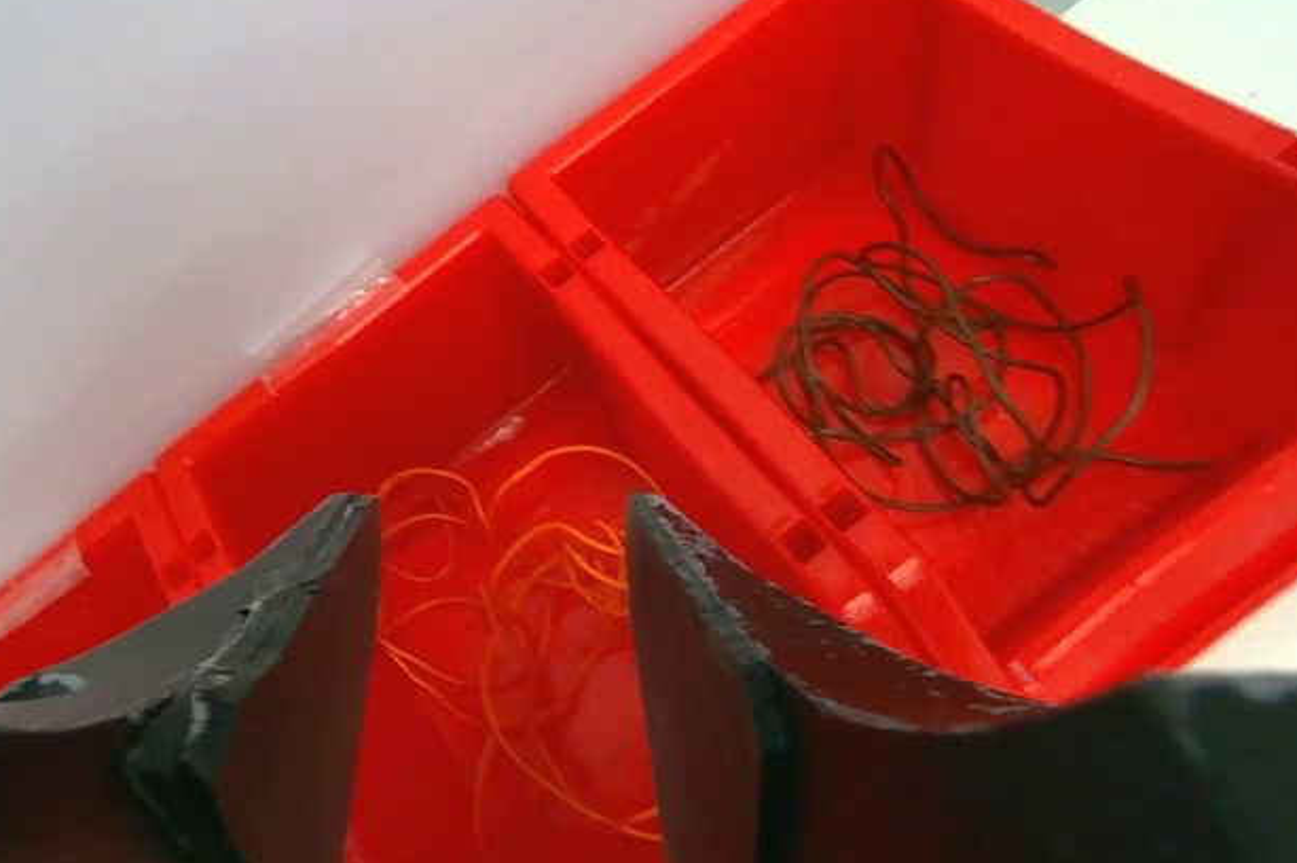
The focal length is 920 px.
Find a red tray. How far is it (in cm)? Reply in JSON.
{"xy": [1088, 161], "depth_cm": 21.2}
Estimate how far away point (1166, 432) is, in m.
0.224
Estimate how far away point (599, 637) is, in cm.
25.9
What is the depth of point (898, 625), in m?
0.169
